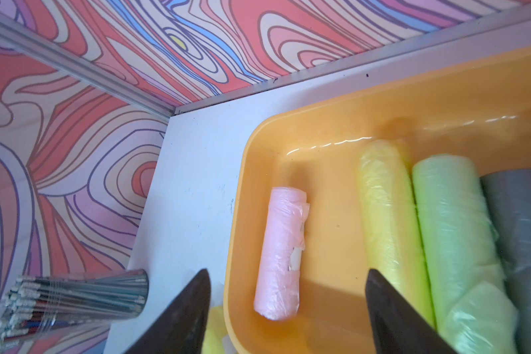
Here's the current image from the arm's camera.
If a tool must reach the pink roll at column 276, row 301 from the side not facing the yellow plastic trash-bag roll at column 394, row 250, is that right or left, from the camera's view?
Left
To crop away whatever lies beyond the green roll at column 476, row 313, on the side opposite the pink roll at column 276, row 301, which edge of the image would you trim, right or left?
Right
Holding the green roll at column 476, row 313 still, which way must the gripper be shifted, right or left as the camera sees it, to end up at the green roll at column 476, row 313?
Right
Which wording, closer to or farther from, turns 'the pink roll at column 276, row 301 is ___ the lens than the green roll at column 476, row 313' into an incorrect statement?
Closer to
Which of the green roll at column 476, row 313 or the yellow plastic trash-bag roll at column 394, row 250 would a wiper moving downward from the image's top border reach sooner?
The yellow plastic trash-bag roll
Is it false that the pink roll at column 276, row 301 is closer to the camera than the green roll at column 476, row 313?
Yes
